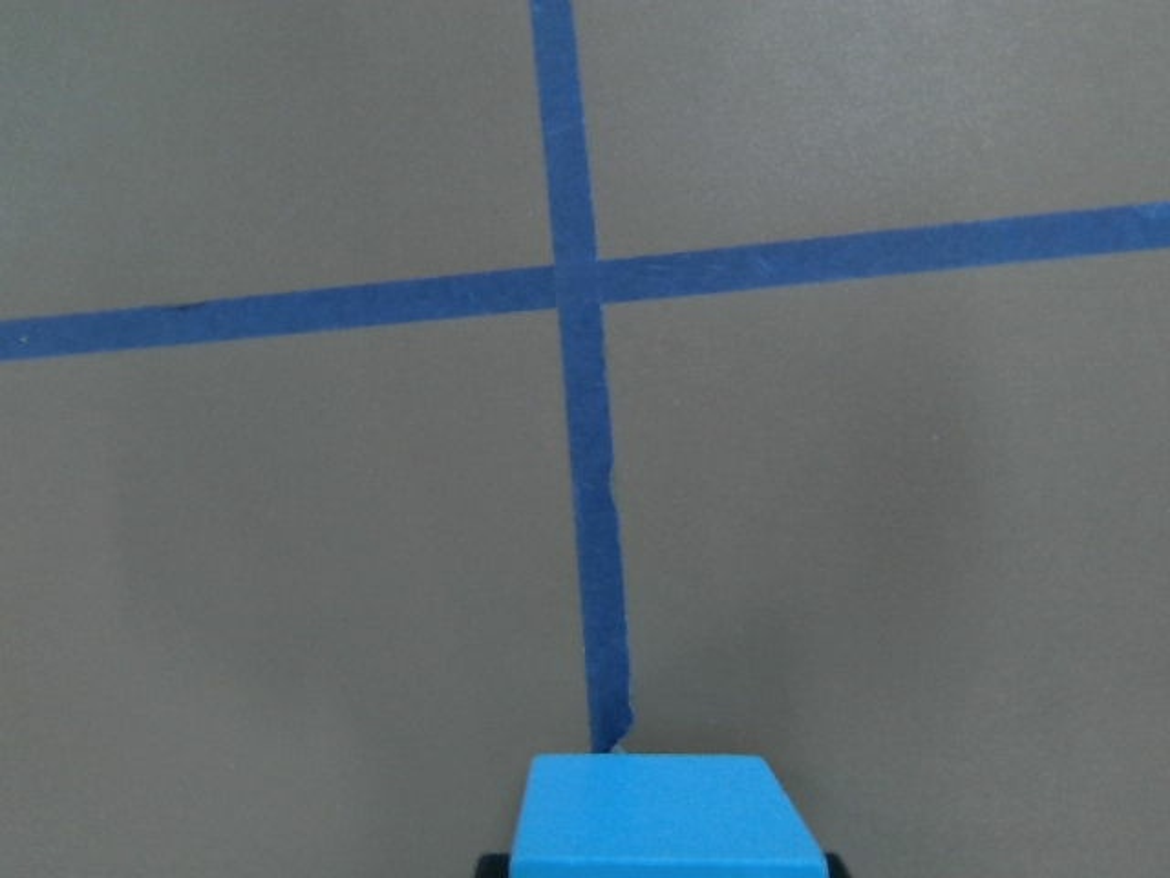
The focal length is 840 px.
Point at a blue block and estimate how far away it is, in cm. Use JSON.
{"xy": [615, 814], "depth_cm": 14.4}
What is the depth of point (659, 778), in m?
0.159
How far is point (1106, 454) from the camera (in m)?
0.179
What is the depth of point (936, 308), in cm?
18.4
